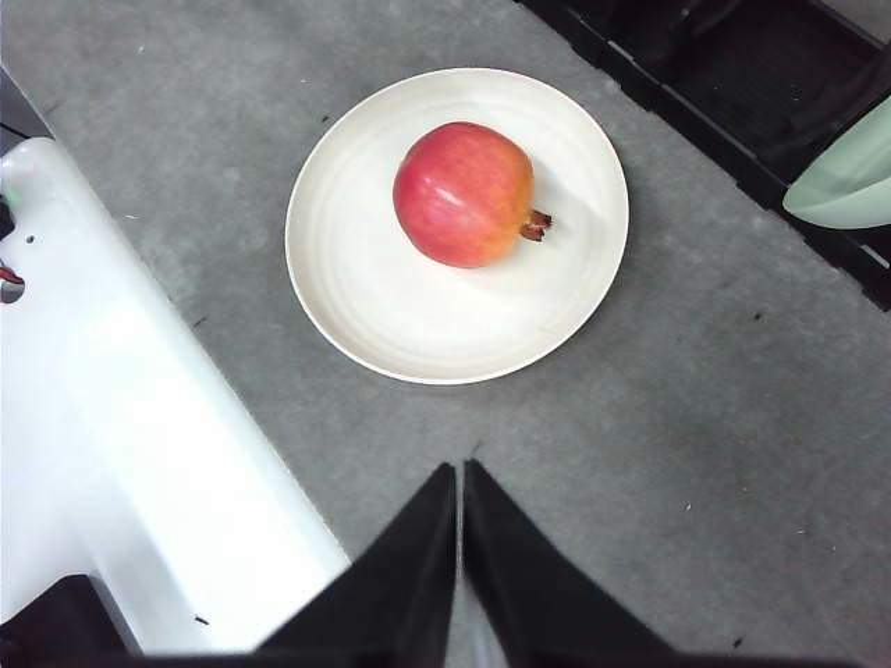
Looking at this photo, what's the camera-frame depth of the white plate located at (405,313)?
14.8 inches
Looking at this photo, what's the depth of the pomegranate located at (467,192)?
12.3 inches
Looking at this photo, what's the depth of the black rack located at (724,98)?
15.2 inches
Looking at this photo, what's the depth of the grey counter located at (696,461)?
13.1 inches
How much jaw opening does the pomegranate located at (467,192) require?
3.0 inches
